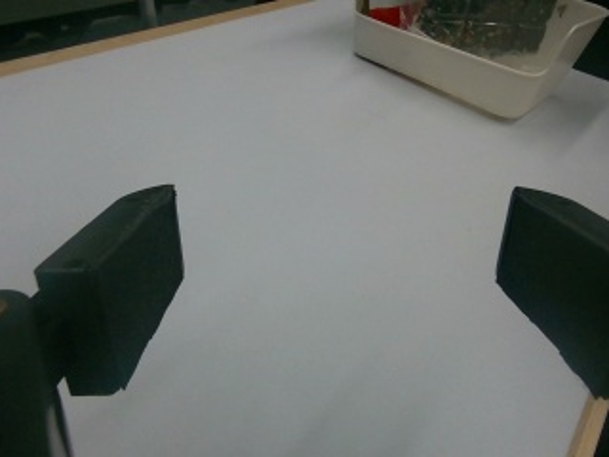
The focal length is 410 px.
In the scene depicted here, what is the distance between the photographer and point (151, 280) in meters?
0.085

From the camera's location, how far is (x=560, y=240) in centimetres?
8.2

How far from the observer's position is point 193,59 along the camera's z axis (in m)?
0.445

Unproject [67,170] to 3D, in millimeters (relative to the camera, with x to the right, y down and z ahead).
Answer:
(-169, -41, 297)

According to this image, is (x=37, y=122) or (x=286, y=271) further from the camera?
(x=37, y=122)

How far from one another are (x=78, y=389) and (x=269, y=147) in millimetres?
285

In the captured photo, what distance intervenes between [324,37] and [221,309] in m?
0.431

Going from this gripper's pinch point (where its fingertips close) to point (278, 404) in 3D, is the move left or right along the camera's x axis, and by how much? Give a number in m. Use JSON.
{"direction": "left", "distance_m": 0.019}

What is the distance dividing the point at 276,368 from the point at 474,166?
9.80 inches

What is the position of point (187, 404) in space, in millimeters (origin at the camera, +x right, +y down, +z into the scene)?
(-53, 81, 190)

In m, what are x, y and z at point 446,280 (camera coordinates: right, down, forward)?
(0.089, 0.033, 0.258)

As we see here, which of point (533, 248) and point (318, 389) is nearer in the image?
point (533, 248)

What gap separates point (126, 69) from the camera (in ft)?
1.363

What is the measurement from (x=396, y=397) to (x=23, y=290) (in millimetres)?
205

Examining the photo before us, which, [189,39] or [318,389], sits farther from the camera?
[189,39]

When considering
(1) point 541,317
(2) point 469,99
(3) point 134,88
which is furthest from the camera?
(2) point 469,99

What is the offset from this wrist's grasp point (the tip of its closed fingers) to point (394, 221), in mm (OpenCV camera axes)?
(57, 0, 184)

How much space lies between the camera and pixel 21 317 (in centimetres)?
6.3

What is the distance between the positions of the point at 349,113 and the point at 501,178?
0.150 meters

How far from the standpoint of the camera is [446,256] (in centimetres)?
27.3

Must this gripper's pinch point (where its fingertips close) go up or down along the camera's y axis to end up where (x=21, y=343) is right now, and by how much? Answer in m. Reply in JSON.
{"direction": "down", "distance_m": 0.021}

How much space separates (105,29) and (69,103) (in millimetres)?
2006

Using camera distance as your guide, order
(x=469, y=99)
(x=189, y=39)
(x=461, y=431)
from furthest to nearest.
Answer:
1. (x=189, y=39)
2. (x=469, y=99)
3. (x=461, y=431)

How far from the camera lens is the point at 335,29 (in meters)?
0.560

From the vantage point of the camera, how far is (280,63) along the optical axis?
459 mm

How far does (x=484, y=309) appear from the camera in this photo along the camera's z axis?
0.245 meters

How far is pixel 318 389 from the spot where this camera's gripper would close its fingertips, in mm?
125
